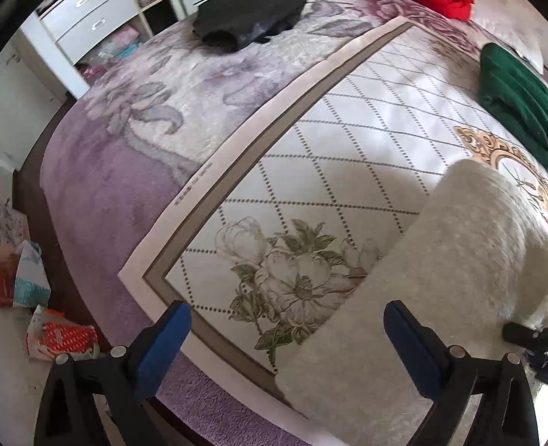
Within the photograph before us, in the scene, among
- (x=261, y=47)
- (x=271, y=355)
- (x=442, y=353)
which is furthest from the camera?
(x=261, y=47)

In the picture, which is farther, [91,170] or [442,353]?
[91,170]

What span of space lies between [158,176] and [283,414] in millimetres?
327

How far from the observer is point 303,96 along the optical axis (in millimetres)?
293

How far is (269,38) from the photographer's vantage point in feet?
1.218

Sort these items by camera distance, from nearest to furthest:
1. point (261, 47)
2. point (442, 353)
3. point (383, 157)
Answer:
point (442, 353), point (383, 157), point (261, 47)

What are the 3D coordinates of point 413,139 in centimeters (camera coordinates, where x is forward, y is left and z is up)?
(25.7, -18.4, 11.5)

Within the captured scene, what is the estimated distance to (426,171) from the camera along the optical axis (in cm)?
24.3

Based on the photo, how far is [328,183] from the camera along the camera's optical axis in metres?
0.247

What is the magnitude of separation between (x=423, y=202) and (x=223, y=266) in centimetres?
23.6

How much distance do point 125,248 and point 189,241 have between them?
3.99 inches

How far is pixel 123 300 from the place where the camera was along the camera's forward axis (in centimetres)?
23.9

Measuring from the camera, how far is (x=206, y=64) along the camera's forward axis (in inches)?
14.60

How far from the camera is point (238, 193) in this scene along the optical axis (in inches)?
10.05

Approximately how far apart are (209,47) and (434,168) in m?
0.500

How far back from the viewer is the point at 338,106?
28.0cm

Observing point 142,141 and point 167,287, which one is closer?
point 167,287

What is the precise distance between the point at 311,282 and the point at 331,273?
22 millimetres

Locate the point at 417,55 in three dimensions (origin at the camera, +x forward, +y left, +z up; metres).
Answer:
(0.330, -0.298, 0.364)

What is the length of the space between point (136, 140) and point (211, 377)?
0.357 m

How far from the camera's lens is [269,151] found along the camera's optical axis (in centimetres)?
26.7

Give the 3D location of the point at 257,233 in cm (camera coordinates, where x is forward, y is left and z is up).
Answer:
(23.8, 1.7, -1.0)

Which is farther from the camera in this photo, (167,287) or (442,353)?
(167,287)
